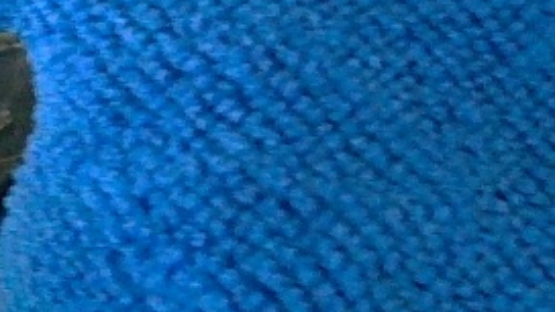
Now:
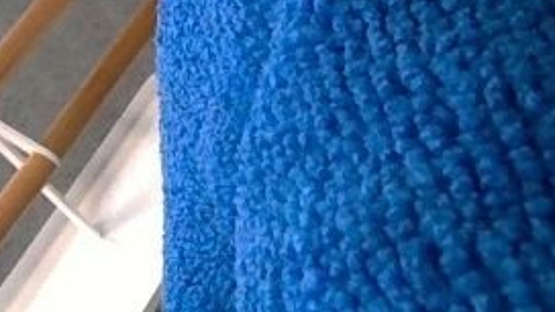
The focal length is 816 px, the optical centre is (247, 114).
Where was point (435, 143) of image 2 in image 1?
moved
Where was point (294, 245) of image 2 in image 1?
moved
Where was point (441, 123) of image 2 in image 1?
moved
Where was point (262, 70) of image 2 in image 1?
moved
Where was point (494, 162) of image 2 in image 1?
moved
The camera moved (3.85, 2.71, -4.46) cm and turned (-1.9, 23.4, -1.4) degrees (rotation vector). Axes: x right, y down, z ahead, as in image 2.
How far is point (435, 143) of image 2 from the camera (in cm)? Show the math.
Same point in image 1: it moved, so can't triangulate
Estimated depth ≈ 6.0 cm
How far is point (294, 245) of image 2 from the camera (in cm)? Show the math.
Same point in image 1: it moved, so can't triangulate
Estimated depth ≈ 6.4 cm
